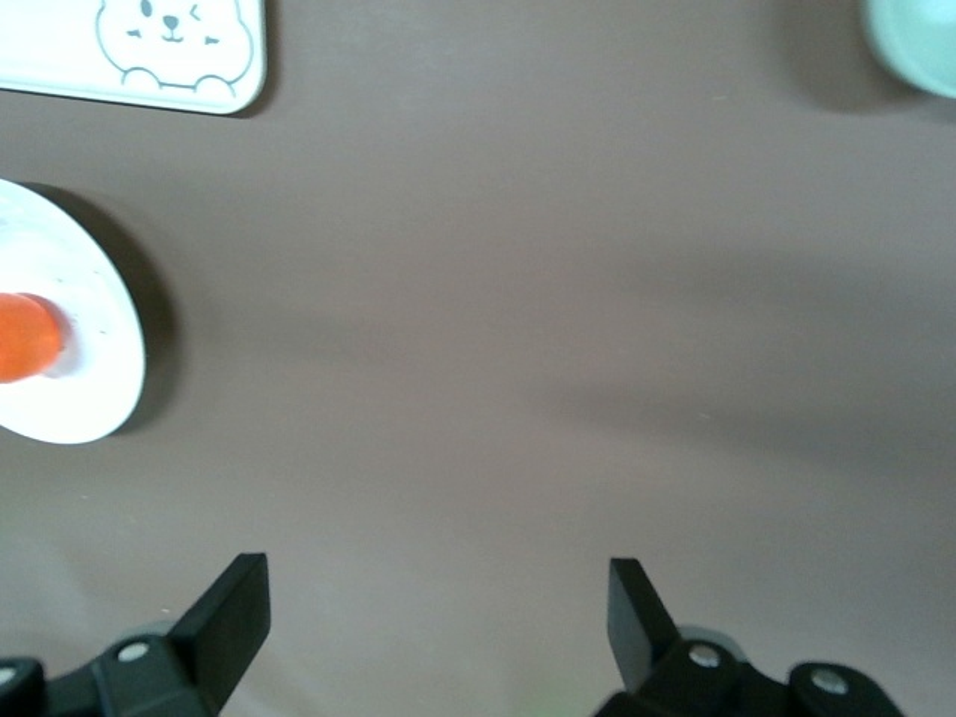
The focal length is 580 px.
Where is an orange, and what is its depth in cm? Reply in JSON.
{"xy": [24, 339], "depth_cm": 45.1}
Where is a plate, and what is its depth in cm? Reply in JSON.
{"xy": [97, 380], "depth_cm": 50.1}
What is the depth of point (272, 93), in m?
0.390
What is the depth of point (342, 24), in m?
0.367
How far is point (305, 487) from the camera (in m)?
0.511
